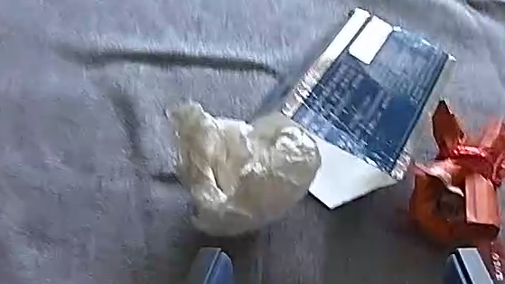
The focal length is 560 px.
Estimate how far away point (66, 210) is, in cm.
19.8
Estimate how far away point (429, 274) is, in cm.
23.2
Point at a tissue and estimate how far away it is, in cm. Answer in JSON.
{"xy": [247, 175], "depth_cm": 19.1}
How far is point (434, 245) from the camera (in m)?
0.243
